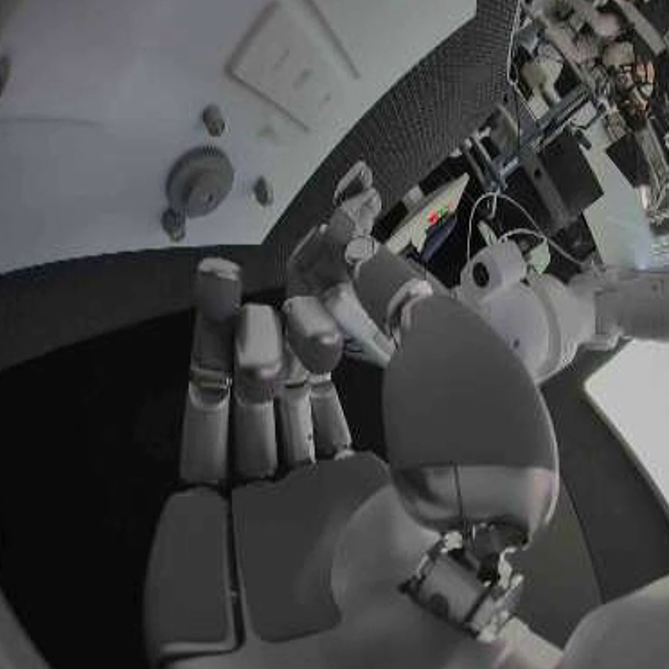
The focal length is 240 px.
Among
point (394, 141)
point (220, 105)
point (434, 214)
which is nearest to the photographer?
point (220, 105)

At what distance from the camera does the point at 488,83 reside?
0.28m

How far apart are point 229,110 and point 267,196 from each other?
0.09 metres

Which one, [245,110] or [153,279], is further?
[153,279]

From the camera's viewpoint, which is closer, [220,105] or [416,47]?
[220,105]

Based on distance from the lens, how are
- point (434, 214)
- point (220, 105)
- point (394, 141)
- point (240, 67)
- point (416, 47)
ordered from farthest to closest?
point (434, 214) > point (394, 141) > point (416, 47) > point (220, 105) > point (240, 67)

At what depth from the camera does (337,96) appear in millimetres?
190

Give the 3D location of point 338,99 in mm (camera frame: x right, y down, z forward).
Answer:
(1, -187, 196)

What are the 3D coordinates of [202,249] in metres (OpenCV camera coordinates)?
(-0.166, -0.083, 0.270)

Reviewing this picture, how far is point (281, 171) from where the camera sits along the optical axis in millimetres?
248

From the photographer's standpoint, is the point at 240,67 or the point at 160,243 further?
the point at 160,243

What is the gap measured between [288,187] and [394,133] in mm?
181

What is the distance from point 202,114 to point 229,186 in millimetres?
63

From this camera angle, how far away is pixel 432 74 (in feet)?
0.73

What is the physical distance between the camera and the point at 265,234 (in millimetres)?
343

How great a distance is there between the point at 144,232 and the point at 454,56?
1.294ft

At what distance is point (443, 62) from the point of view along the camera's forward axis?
0.21m

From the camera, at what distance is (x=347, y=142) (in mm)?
275

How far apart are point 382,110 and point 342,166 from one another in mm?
88

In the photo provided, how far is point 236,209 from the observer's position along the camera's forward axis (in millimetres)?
252

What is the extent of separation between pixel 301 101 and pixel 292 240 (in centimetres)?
25.1

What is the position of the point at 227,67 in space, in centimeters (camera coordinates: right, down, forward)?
(-7.6, -14.1, 11.4)

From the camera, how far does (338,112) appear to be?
0.698 feet
